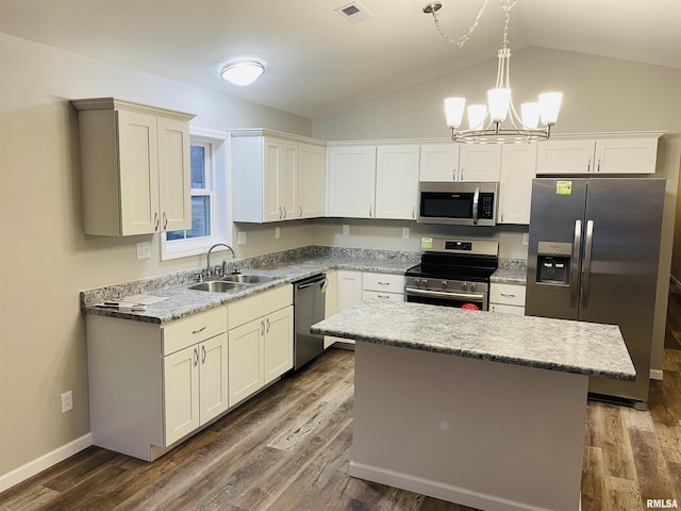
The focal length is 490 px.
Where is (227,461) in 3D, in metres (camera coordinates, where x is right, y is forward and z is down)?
(-0.67, 2.91, 1.22)

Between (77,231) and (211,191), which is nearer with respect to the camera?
(77,231)

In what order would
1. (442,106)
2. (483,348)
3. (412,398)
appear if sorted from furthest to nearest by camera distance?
(442,106)
(412,398)
(483,348)

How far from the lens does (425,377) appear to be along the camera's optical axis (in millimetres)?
2535

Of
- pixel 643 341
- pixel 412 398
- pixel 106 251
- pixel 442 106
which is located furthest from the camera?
pixel 442 106

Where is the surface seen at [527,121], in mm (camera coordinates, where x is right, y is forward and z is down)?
(886, 2336, -634)

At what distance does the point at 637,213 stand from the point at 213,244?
10.8ft

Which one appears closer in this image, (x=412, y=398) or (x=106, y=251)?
(x=412, y=398)

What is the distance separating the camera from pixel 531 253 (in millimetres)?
3926

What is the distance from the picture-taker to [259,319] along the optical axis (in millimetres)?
3635

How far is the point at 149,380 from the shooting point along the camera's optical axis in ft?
9.21

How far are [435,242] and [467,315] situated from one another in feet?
7.18

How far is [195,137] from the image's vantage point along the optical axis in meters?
3.84

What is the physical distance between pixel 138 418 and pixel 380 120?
3.59 m

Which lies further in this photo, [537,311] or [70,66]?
[537,311]

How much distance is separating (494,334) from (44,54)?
2755 mm

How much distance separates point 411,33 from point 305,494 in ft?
10.5

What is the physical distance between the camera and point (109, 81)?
2.98 metres

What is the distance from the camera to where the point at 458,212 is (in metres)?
4.55

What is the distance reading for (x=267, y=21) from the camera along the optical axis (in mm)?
3004

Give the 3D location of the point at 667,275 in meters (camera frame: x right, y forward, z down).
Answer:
(2.80, 4.21, 0.17)

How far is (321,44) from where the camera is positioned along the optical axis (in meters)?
3.52

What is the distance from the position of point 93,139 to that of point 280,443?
2140 mm
